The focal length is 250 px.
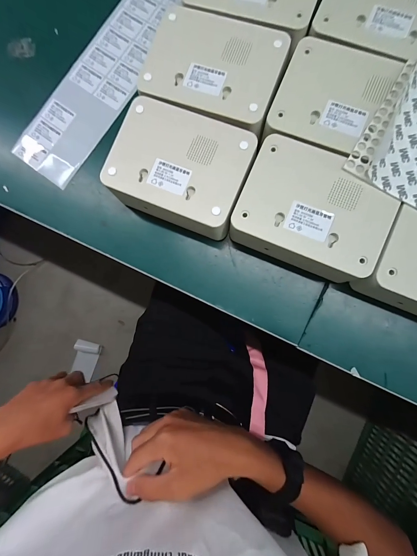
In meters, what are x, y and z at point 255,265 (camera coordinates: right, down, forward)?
(0.056, -0.015, 0.291)

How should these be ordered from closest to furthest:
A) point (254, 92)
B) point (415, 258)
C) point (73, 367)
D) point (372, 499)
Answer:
point (415, 258) → point (254, 92) → point (372, 499) → point (73, 367)

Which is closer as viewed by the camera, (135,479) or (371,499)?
(135,479)

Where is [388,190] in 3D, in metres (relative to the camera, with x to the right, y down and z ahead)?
(0.165, -0.080, 0.226)

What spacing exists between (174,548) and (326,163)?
36.8 cm

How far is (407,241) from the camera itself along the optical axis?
0.222m

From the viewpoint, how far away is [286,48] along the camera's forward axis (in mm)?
247

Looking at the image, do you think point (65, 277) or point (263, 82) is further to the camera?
point (65, 277)

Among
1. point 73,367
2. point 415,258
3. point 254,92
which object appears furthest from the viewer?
point 73,367

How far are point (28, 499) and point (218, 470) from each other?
237 mm

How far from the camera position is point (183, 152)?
25.0 cm

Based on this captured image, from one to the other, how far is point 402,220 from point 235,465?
296mm

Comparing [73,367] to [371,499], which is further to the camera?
[73,367]

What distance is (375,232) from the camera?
229mm

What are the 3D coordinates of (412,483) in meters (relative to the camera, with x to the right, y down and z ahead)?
(0.550, 0.554, 0.663)

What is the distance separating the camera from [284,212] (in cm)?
23.7

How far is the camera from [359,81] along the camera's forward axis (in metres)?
0.239

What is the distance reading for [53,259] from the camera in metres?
1.020

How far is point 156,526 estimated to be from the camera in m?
0.227

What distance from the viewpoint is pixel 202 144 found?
0.248 meters

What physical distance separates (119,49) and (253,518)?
57.6 cm

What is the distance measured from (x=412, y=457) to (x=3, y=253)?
1.585m

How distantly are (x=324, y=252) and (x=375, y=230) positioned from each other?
51 mm
